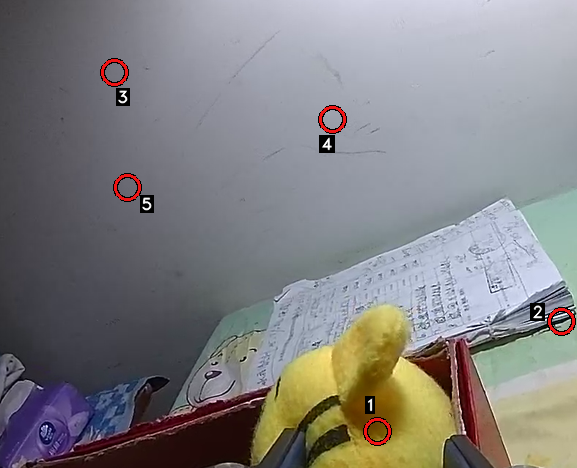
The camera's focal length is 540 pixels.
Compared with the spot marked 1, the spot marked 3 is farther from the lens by 0.488 m.
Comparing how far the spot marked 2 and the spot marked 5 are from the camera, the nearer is the spot marked 2.
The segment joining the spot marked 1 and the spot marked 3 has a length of 0.592 m.
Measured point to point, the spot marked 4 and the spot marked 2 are 0.323 m apart.
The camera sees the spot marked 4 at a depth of 0.582 m.
